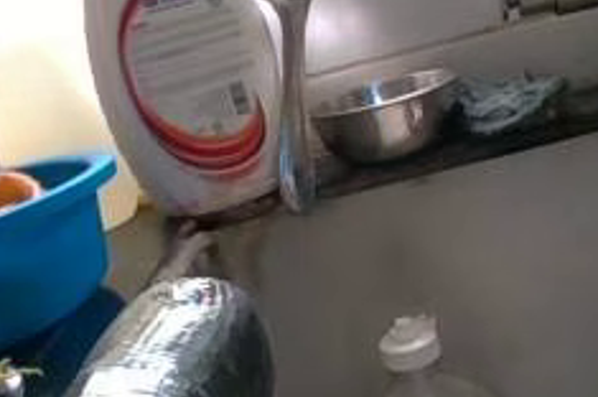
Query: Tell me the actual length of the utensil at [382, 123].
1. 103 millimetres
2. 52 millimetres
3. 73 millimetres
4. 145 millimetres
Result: 3
